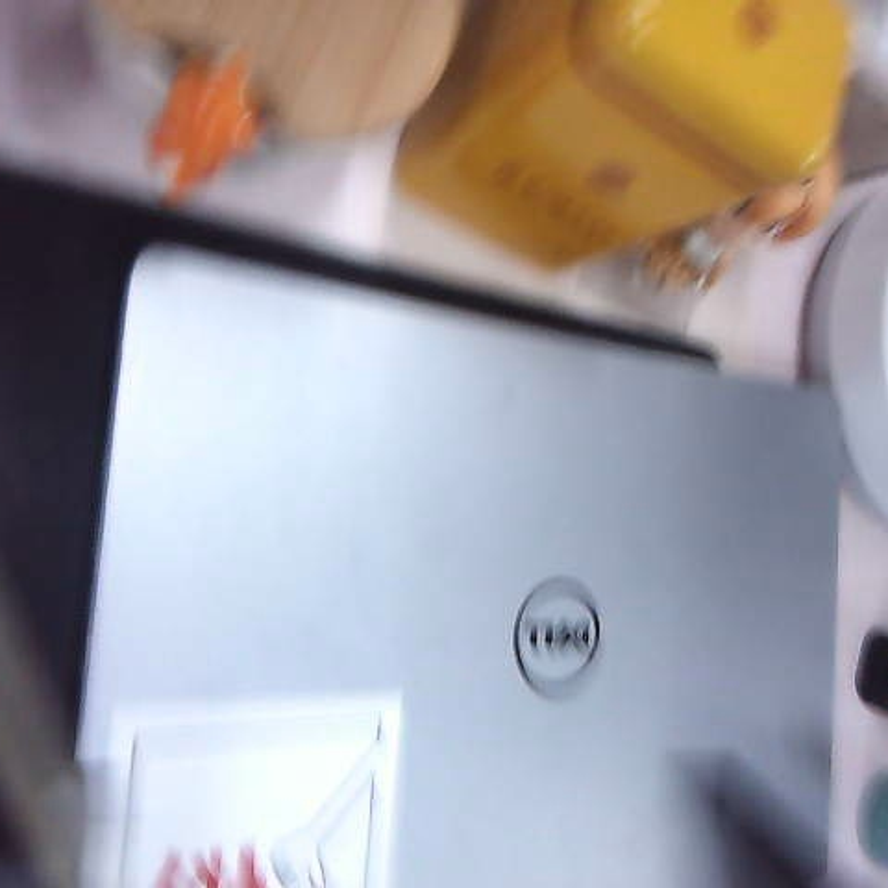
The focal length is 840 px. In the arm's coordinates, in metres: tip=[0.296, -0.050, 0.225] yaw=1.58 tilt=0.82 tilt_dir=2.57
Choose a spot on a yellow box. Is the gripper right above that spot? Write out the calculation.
Yellow box: pixel (659, 111)
Spot straight below the gripper: (151, 618)
Offset right in the image ~ 0.102 m
Offset up in the image ~ 0.140 m
Image right, in the arm's axes = (cos(yaw), sin(yaw)) = (cos(1.58), sin(1.58)) = (-0.009, 1.000)
Image up, in the arm's axes = (-sin(yaw), cos(yaw)) = (-1.000, -0.009)
Move = offset right * image right + offset up * image up = 0.102 * (-0.009, 1.000) + 0.140 * (-1.000, -0.009) = (-0.141, 0.101) m
Goal = tip + move = (0.296, -0.050) + (-0.141, 0.101) = (0.155, 0.051) m
Distance to move = sqrt((-0.141)**2 + 0.101**2) = 0.173 m
Lined up (within 0.02 m)? 0.173 >= 0.02, so no
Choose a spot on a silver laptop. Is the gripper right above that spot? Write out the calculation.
Silver laptop: pixel (437, 574)
Spot straight below the gripper: (151, 618)
Offset right in the image ~ 0.094 m
Offset up in the image ~ 0.012 m
Image right, in the arm's axes = (cos(yaw), sin(yaw)) = (cos(1.58), sin(1.58)) = (-0.009, 1.000)
Image up, in the arm's axes = (-sin(yaw), cos(yaw)) = (-1.000, -0.009)
Move = offset right * image right + offset up * image up = 0.094 * (-0.009, 1.000) + 0.012 * (-1.000, -0.009) = (-0.013, 0.094) m
Goal = tip + move = (0.296, -0.050) + (-0.013, 0.094) = (0.283, 0.044) m
Distance to move = sqrt((-0.013)**2 + 0.094**2) = 0.095 m
Lined up (within 0.02 m)? 0.095 >= 0.02, so no
